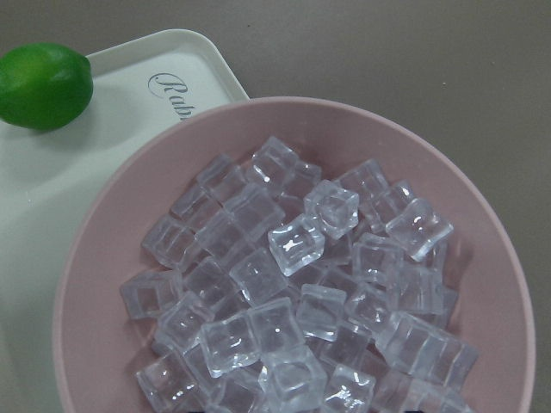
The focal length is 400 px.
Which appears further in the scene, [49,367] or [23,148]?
[23,148]

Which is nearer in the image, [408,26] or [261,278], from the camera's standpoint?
[261,278]

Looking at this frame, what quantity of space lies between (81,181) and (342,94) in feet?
0.71

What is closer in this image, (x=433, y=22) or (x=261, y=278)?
(x=261, y=278)

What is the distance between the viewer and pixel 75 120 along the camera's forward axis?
0.994 ft

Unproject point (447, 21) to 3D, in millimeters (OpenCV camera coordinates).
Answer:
(163, -179, 379)

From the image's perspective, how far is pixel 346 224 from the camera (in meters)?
0.21

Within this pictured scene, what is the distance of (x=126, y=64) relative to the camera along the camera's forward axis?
1.069 ft

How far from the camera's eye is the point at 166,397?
0.19 meters

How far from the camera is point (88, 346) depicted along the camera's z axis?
0.17 meters

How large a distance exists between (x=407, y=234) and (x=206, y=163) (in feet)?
0.37

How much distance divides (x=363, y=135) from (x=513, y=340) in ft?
0.39

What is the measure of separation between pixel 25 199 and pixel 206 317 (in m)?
0.17

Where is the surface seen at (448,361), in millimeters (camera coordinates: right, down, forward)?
(81, 72, 187)

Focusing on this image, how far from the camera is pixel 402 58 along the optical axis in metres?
0.36

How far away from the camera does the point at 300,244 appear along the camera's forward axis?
210 mm

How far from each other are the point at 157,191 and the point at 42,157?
0.14 metres

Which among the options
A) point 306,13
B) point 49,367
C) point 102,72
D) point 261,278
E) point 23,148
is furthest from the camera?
point 306,13

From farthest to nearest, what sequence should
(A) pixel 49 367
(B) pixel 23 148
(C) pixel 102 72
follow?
(C) pixel 102 72, (B) pixel 23 148, (A) pixel 49 367

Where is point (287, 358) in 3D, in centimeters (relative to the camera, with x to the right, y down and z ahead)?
(0.5, 7.1, 18.9)

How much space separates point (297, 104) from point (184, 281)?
109 mm

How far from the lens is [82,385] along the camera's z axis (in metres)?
0.16

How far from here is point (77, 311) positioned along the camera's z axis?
0.544ft
